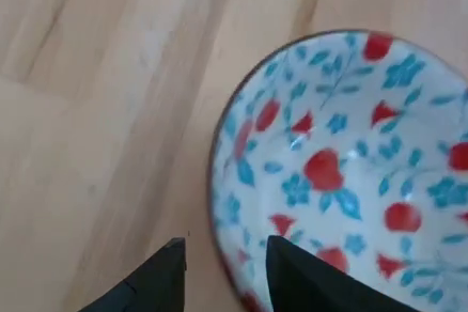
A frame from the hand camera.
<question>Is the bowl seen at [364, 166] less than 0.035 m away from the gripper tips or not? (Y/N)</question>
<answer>N</answer>
